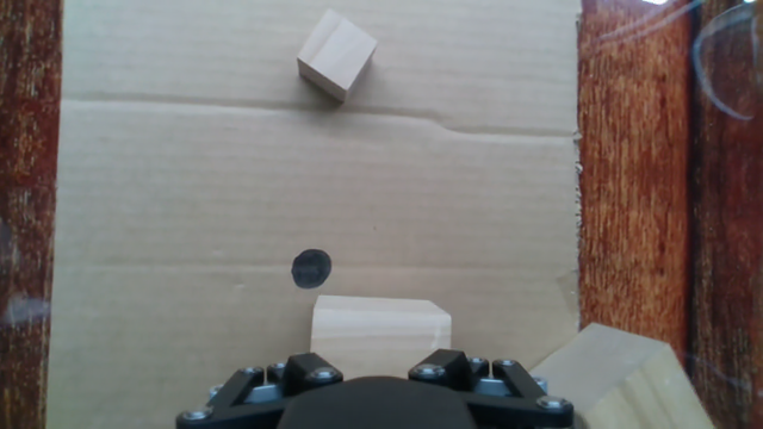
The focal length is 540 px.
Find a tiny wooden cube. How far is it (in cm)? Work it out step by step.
Location: (337, 49)
Edges: (317, 84), (355, 26)
Size in the image = √((355 - 317)² + (84 - 26)²) = 69 px
Real size ≈ 3.5 cm
Depth = focal length · real size / size in the image = 540 · 3.5 / 69 = 27.4 cm
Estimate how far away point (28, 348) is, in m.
0.281
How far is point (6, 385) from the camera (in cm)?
28.0
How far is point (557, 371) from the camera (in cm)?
29.2
